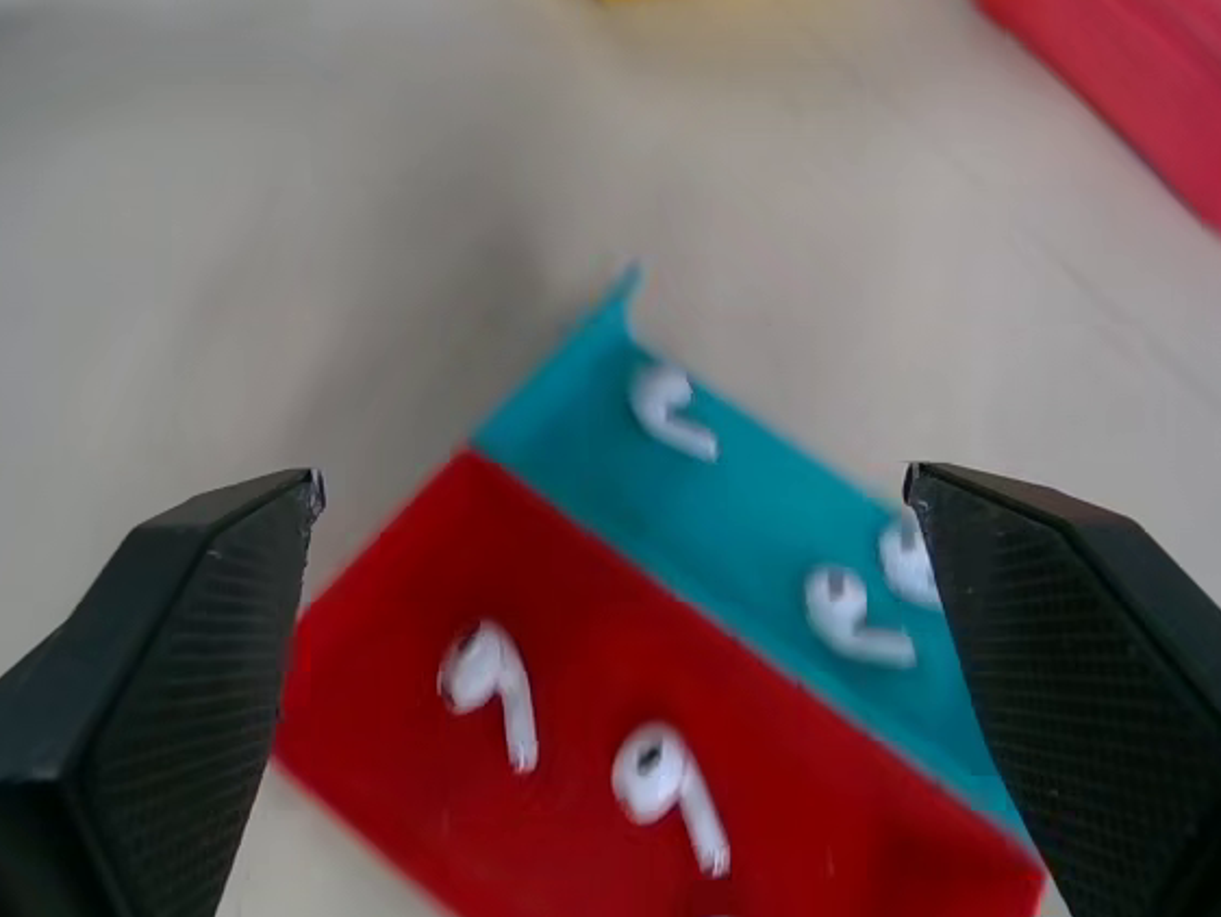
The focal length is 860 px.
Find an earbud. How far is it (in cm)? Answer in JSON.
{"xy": [659, 776], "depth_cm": 19.2}
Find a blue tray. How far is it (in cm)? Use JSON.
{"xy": [639, 494], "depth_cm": 23.1}
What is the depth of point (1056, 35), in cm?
40.0
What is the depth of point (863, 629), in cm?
21.9
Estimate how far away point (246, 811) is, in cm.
7.8
